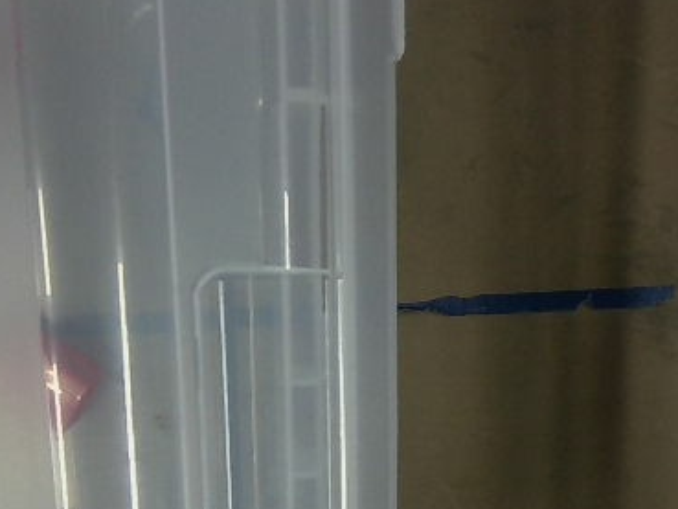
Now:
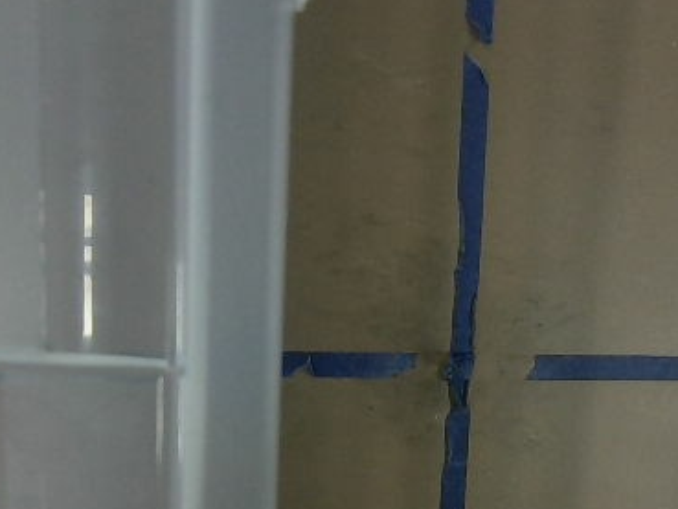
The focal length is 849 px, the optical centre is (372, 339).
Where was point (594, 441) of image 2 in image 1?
out of view
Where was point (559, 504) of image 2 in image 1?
out of view
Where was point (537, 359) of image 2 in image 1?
out of view
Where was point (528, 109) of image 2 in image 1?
out of view
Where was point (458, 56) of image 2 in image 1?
out of view
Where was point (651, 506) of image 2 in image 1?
out of view
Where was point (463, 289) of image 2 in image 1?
out of view
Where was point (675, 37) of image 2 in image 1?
out of view
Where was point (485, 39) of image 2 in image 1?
out of view
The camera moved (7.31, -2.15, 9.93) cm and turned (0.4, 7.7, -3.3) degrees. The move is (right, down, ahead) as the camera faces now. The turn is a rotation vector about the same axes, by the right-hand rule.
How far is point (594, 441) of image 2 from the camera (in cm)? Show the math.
Same point in image 1: out of view, so can't triangulate
Estimated depth ≈ 33.9 cm
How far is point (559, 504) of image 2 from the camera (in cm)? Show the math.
Same point in image 1: out of view, so can't triangulate
Estimated depth ≈ 34.3 cm
